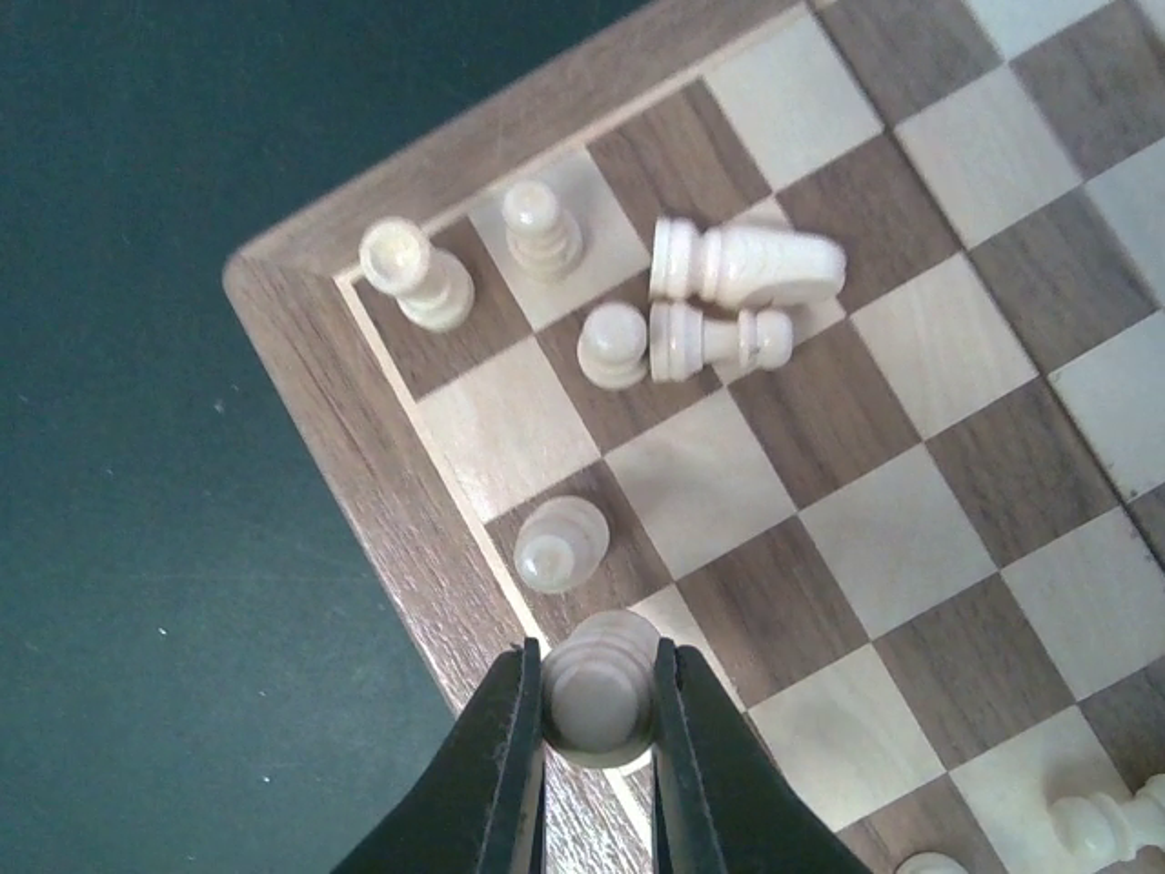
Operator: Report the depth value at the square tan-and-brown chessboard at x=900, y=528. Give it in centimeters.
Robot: 14.8 centimeters
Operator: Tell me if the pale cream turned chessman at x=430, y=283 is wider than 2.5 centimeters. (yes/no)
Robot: no
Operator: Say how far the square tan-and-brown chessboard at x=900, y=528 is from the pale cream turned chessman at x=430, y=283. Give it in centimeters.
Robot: 10.7 centimeters
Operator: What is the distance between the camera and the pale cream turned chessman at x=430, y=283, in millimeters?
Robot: 134 millimeters
